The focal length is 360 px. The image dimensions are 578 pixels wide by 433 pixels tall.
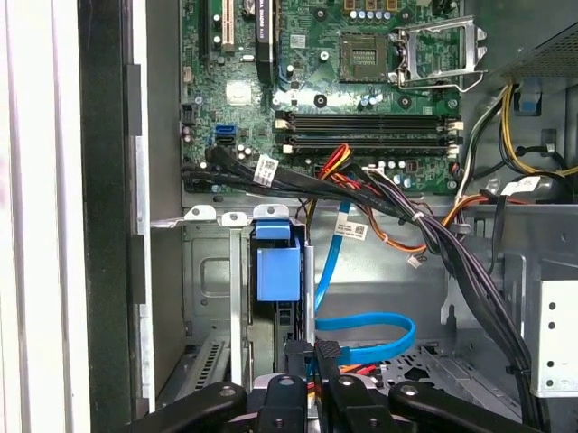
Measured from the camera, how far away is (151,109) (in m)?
0.226

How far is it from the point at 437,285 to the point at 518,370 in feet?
0.445

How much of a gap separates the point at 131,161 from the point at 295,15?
226 mm

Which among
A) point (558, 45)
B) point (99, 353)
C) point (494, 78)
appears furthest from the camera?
point (494, 78)

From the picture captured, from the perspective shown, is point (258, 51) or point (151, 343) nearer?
point (151, 343)

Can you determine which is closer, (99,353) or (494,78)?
(99,353)

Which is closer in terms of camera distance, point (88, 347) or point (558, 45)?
point (88, 347)

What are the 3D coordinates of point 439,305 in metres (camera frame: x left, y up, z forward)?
(-0.146, -0.081, 0.342)

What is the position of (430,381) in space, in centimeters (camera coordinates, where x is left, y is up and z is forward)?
(-11.4, -12.7, 28.2)

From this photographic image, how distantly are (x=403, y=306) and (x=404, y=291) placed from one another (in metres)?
0.014

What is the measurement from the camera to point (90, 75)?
0.152m

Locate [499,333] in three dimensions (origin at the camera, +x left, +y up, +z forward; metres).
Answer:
(-0.126, -0.067, 0.210)

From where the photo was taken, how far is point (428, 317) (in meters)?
0.342

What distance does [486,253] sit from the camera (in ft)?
0.858

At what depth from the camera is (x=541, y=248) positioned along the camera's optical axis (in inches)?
8.71

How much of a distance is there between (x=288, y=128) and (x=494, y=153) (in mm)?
193

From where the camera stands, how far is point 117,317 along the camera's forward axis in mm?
157

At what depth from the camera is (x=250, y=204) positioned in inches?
12.78

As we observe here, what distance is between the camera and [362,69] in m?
0.311

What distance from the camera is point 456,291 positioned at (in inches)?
10.99

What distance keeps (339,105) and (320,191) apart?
0.106 metres

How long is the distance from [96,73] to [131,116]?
0.022 meters

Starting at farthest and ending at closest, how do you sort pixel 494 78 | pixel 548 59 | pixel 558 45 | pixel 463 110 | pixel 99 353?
1. pixel 463 110
2. pixel 494 78
3. pixel 548 59
4. pixel 558 45
5. pixel 99 353
